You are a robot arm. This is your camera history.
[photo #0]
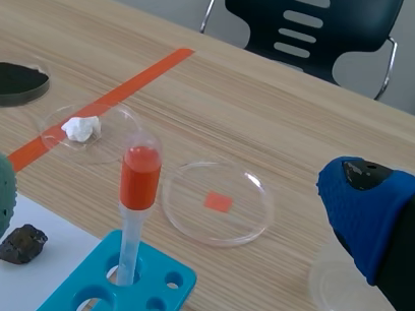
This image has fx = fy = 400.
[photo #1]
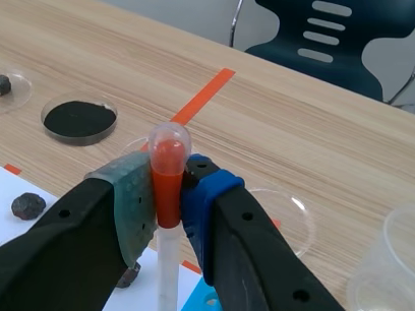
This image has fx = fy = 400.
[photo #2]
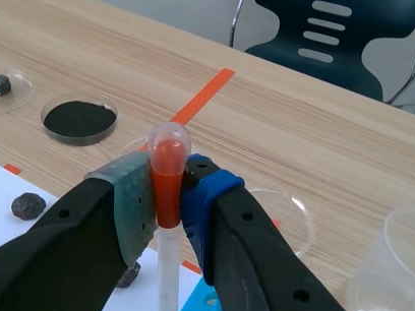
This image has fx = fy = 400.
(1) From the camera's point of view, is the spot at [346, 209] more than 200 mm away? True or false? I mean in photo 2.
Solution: True.
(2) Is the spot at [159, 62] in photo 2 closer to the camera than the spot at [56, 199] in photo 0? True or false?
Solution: False.
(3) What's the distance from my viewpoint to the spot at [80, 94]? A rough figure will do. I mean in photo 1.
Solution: 518 mm.
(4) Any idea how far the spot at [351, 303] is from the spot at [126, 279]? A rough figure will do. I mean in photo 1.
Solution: 198 mm.
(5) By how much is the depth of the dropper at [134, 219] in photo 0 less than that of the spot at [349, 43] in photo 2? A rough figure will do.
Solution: 1058 mm.
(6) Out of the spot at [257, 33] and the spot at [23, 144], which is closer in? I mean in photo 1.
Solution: The spot at [23, 144].
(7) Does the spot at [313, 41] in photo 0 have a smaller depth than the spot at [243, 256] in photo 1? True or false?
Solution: False.
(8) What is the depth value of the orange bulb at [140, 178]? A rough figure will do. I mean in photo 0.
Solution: 125 mm.
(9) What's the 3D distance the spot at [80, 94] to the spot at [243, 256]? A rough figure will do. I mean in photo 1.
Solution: 484 mm.
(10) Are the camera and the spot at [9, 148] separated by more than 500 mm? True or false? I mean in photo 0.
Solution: False.
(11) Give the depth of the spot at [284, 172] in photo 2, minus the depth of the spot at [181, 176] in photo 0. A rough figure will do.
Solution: 112 mm.
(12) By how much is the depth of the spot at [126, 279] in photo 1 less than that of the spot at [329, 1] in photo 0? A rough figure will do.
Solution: 733 mm.
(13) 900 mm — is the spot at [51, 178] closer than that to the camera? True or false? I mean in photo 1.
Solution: True.
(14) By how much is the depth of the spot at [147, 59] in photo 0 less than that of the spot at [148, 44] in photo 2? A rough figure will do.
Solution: 124 mm.
